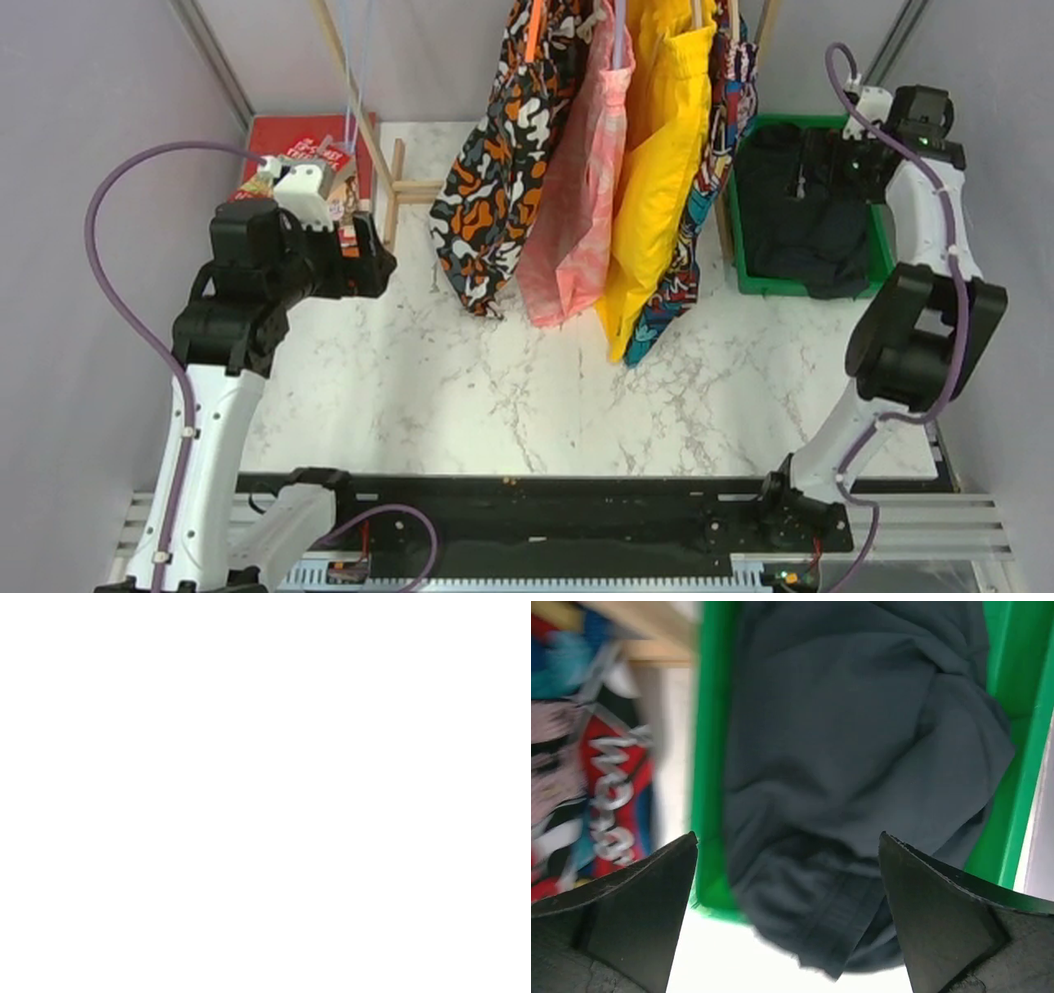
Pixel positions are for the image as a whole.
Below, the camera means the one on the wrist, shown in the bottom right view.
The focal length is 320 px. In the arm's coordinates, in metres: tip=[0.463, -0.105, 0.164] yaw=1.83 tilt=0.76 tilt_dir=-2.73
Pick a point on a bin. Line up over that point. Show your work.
Bin: pixel (712, 748)
Spot straight below the gripper: (807, 808)
Error right in the picture ≈ -0.075 m
Error up in the picture ≈ 0.048 m
Picture right, in the arm's axes = (cos(yaw), sin(yaw)) = (cos(1.83), sin(1.83)) = (-0.256, 0.967)
Picture up, in the arm's axes = (-sin(yaw), cos(yaw)) = (-0.967, -0.256)
Move = error right · picture right + error up · picture up = -0.075 · (-0.256, 0.967) + 0.048 · (-0.967, -0.256) = (-0.027, -0.085) m
Target = tip + move = (0.463, -0.105) + (-0.027, -0.085) = (0.436, -0.190) m
Distance to move = √((-0.027)² + (-0.085)²) = 0.089 m
Lined up to begin with (within 0.02 m)? 0.089 ≥ 0.02, so no
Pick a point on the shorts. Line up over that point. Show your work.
Shorts: pixel (858, 740)
Spot straight below the gripper: (807, 808)
Error right in the picture ≈ 0.040 m
Error up in the picture ≈ 0.053 m
Picture right, in the arm's axes = (cos(yaw), sin(yaw)) = (cos(1.83), sin(1.83)) = (-0.256, 0.967)
Picture up, in the arm's axes = (-sin(yaw), cos(yaw)) = (-0.967, -0.256)
Move = error right · picture right + error up · picture up = 0.040 · (-0.256, 0.967) + 0.053 · (-0.967, -0.256) = (-0.061, 0.025) m
Target = tip + move = (0.463, -0.105) + (-0.061, 0.025) = (0.402, -0.080) m
Distance to move = √((-0.061)² + 0.025²) = 0.066 m
Lined up to begin with (within 0.02 m)? 0.066 ≥ 0.02, so no
